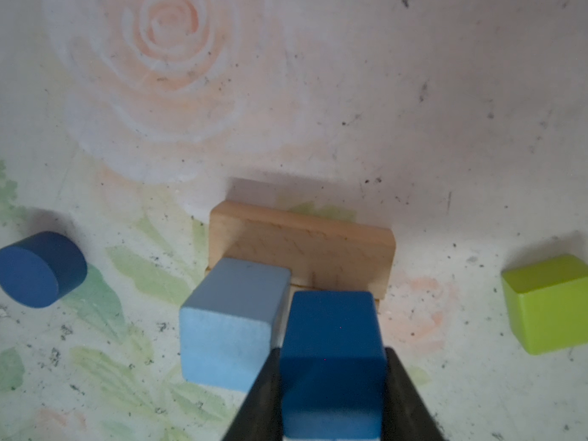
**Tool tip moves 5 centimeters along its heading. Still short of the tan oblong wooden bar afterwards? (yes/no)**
no

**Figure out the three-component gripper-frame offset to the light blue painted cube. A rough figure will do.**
3 centimeters to the left, 1 centimeter up, 0 centimeters forward

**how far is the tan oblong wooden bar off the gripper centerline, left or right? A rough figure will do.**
1 centimeter to the left

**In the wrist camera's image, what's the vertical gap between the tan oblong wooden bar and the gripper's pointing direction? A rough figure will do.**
2 centimeters up

